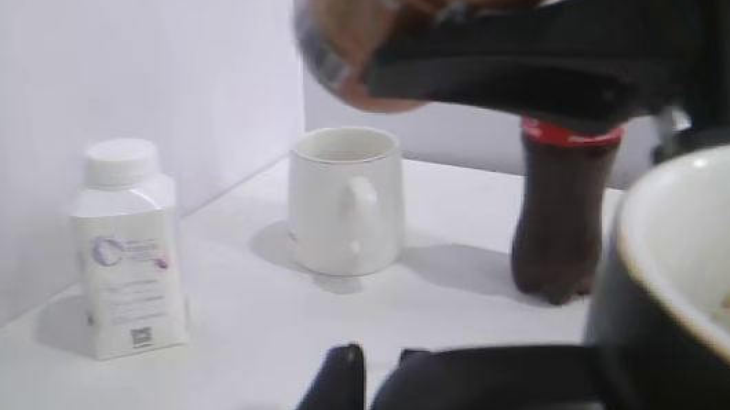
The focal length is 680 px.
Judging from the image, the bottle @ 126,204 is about 13 cm long.
